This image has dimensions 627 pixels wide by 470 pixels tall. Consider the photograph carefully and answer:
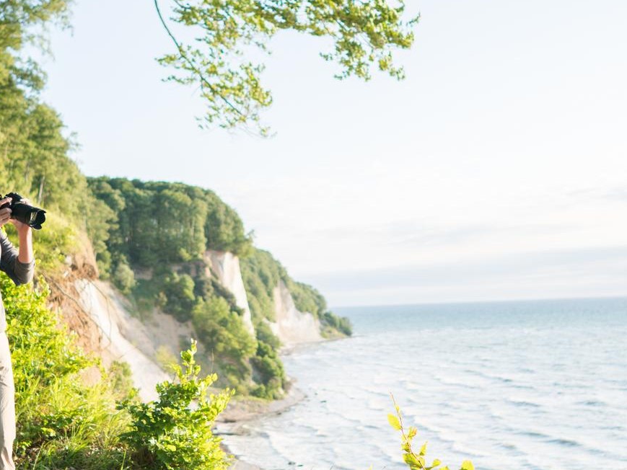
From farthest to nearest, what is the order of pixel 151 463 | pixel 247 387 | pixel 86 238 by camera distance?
pixel 247 387 > pixel 86 238 > pixel 151 463

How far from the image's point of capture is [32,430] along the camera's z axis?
464 cm

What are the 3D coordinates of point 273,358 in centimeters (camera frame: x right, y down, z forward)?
(-303, 933, 5629)

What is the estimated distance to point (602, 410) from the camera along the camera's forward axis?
1582 inches

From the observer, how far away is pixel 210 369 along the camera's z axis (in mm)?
52026

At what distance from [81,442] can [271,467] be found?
920 inches

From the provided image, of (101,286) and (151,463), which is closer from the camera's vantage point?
(151,463)

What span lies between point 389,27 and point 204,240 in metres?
63.1

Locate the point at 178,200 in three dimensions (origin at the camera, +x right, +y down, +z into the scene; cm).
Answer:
(-1287, -326, 7074)

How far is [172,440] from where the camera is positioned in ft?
14.5

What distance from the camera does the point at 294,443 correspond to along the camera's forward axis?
34.2 metres

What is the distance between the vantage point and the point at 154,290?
63.2m

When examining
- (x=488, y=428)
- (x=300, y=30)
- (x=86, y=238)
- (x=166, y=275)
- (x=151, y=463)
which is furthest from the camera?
(x=166, y=275)

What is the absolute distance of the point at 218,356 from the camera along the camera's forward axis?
179 ft

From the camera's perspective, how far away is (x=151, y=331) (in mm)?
57030

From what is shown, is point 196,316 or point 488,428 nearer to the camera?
point 488,428

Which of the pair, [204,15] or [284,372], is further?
[284,372]

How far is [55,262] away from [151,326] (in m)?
51.4

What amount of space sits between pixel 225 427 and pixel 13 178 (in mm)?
19949

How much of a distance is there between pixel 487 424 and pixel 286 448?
33.7 ft

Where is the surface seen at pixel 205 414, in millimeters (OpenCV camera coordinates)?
(-660, 1088, 4525)

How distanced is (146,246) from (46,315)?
65.3 metres

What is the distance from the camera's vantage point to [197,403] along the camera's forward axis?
16.1 feet
